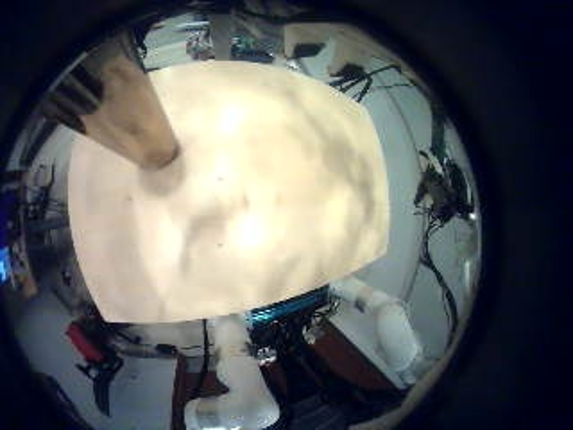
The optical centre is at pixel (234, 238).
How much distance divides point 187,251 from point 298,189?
285 mm

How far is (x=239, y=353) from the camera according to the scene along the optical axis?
22.4 cm

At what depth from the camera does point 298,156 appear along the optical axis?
0.275m

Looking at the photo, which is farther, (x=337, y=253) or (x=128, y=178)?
(x=337, y=253)

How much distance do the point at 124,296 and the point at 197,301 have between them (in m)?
0.194

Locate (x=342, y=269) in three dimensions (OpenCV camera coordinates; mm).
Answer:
(353, 102, 359)

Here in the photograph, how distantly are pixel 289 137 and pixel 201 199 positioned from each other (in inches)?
10.55

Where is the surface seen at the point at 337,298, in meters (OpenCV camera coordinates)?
(0.359, 0.209, 0.372)

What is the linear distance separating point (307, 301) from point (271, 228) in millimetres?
331

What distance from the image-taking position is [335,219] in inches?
12.74

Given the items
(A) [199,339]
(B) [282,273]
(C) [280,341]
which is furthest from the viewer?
(A) [199,339]

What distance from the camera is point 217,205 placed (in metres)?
0.260

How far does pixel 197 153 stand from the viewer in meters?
0.234

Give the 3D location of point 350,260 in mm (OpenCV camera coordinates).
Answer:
(387, 75, 361)

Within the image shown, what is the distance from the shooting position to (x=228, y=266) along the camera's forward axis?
0.286 metres

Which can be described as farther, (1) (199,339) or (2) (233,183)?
(1) (199,339)

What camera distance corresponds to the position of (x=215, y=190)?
25.5cm

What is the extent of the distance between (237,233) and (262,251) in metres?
0.070

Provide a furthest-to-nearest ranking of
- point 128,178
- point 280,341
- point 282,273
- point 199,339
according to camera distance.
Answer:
point 199,339
point 280,341
point 282,273
point 128,178

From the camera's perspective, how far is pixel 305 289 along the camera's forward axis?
0.336 meters

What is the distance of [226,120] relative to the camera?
237 millimetres

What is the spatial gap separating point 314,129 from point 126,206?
525 millimetres

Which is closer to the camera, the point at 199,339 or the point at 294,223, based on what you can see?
the point at 294,223
